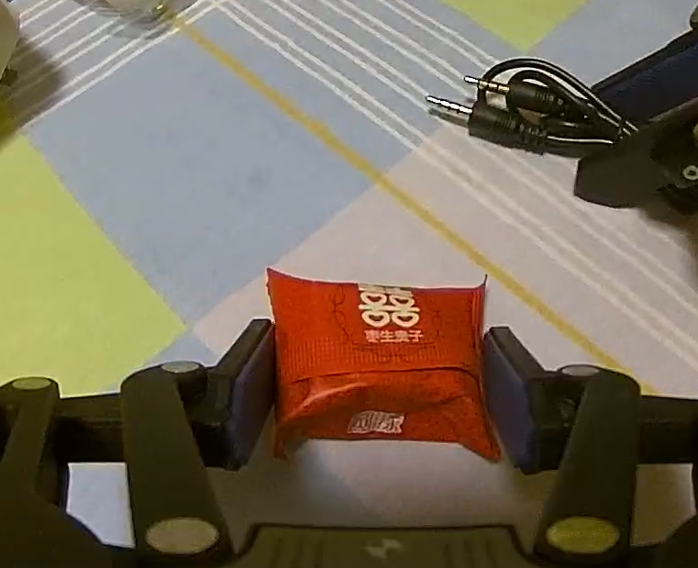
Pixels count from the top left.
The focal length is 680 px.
[request] Please report the distance between the lens and point (x=99, y=168). Measure in cm. Answer in JSON.
[reply] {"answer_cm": 19.6}
[request] Please report the distance between the lens and point (x=571, y=500). Measure in cm. Answer in JSON.
[reply] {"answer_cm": 7.0}
[request] Please report the distance between the lens and point (x=484, y=119). Measure in cm. Answer in JSON.
[reply] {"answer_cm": 19.6}
[request] Please report the distance between the lens and point (x=238, y=473). Measure in cm. Answer in JSON.
[reply] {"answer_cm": 15.6}
